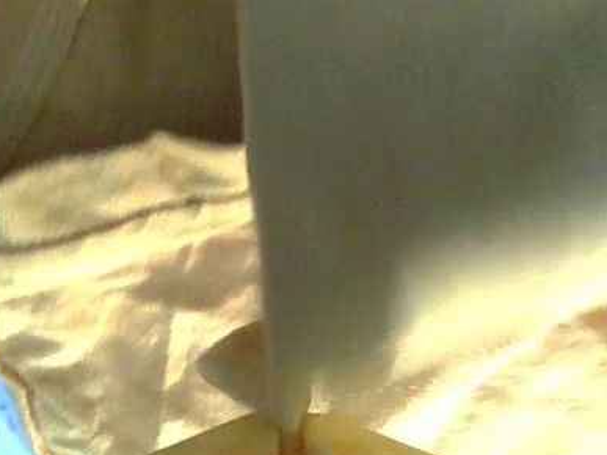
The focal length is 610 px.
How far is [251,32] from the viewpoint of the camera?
0.343 ft

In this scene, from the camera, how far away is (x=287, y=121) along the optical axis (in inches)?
4.36

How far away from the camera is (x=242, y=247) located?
0.125 meters

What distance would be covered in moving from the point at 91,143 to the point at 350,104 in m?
0.048

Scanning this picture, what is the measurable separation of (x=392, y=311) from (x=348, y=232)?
0.019 metres

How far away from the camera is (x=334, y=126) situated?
113 mm

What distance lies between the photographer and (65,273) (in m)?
0.116

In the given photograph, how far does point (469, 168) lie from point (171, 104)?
0.191 ft

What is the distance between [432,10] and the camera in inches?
4.35

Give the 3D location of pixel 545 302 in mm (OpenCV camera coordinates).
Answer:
(53, 16, 137)

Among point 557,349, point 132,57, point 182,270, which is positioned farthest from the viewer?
point 557,349

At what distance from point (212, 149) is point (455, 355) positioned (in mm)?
72

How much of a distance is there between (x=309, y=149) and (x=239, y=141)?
0.013 m

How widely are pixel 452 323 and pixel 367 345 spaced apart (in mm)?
20

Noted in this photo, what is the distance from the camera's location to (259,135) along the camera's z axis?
110 millimetres

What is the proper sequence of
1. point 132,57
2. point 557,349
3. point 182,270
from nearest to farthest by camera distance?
point 132,57, point 182,270, point 557,349

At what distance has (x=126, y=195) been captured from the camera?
0.111m

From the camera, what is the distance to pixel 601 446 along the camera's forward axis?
0.557ft

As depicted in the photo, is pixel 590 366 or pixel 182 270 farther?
pixel 590 366

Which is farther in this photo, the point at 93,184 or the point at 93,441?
the point at 93,441

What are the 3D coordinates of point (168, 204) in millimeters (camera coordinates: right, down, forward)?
(-26, -4, 116)

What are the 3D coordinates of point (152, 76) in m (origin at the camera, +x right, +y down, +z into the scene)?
(-0.027, -0.027, 0.107)

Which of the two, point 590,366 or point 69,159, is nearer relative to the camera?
point 69,159
